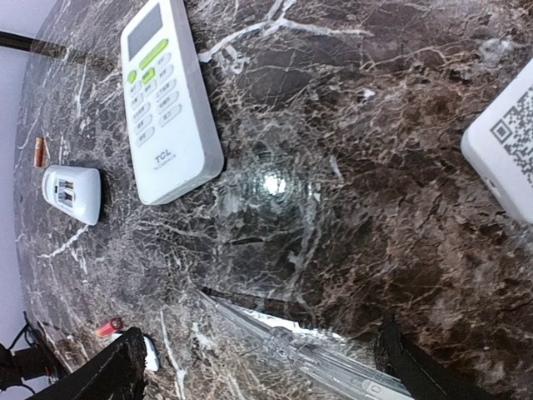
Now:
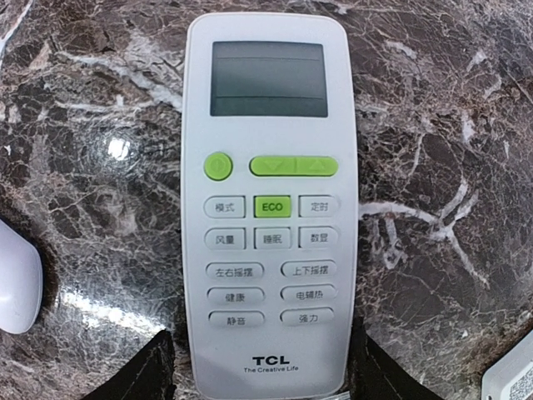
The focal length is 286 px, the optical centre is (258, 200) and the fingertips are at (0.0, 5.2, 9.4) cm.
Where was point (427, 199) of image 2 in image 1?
[252, 17]
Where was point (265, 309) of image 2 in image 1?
[153, 124]
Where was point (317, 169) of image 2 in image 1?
[160, 49]
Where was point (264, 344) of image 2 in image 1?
[157, 146]
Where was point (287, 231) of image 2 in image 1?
[153, 81]
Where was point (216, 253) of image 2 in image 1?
[133, 110]
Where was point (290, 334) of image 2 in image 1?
[162, 134]
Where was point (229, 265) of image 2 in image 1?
[136, 110]
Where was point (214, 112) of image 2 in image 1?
[130, 59]
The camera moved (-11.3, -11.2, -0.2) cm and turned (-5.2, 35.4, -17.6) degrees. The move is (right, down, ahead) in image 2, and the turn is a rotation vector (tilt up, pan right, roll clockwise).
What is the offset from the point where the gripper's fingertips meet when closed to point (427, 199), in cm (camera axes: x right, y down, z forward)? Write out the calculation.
Same point in image 1: (252, 17)
Lens distortion: noticeable, but triangulation still works here
Corrected for the turn = (252, 17) rotated by (5.2, -35.4, 17.6) degrees = (125, -80)
Shift in x = 125 - 427 = -302 px
Pixels from centre = 125 - 258 = -133 px
Depth = (focal length × move right - pixels from centre × move ahead) / shift = (286 × (-11.3) - (-133) × (-0.2)) / (-302) = (-3231.8 - 26.6) / (-302) = -3258.4 / (-302) = 10.8 cm
Right of the camera ≈ 7.3 cm
Down from the camera ≈ 0.0 cm
Offset = (right, down, depth) - fingertips = (7.3, 0.0, 10.8) - (0.0, 5.2, 9.4) = (7.3, -5.2, 1.4) cm
Is that point where the fingertips would close? no
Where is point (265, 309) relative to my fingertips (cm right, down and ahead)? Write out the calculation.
Same point in image 1: (153, 124)
Lens distortion: small
Corrected for the turn = (153, 124) rotated by (5.2, -35.4, 17.6) degrees = (-102, -48)
Shift in x = -102 - 265 = -367 px
Pixels from centre = -102 - 258 = -360 px
Depth = (focal length × move right - pixels from centre × move ahead) / shift = (286 × (-11.3) - (-360) × (-0.2)) / (-367) = (-3231.8 - 72) / (-367) = -3303.8 / (-367) = 9.0 cm
Right of the camera ≈ 0.2 cm
Down from the camera ≈ 3.6 cm
Offset = (right, down, depth) - fingertips = (0.2, 3.6, 9.0) - (0.0, 5.2, 9.4) = (0.2, -1.6, -0.4) cm
Is that point where the fingertips would close? maybe
